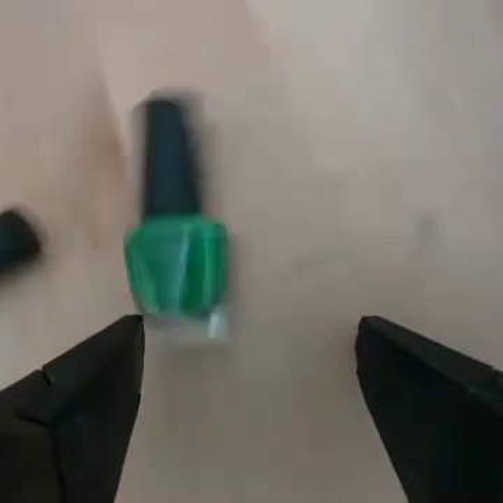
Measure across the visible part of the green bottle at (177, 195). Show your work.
Physical span ≈ 4.8 cm
Edge pixels: (174, 317), (181, 100)
Span in the image = sqrt((181 - 174)^2 + (317 - 100)^2) = 217 px
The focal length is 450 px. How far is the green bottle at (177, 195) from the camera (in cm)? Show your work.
Depth = focal length * physical span / span in the image = 450 * 4.8 / 217 = 10.0 cm
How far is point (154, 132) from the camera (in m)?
0.100
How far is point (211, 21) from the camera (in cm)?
10.5
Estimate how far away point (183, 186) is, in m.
0.097
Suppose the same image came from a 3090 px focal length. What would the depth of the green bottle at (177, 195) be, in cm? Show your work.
Depth = focal length * physical span / span in the image = 3090 * 4.8 / 217 = 68.4 cm
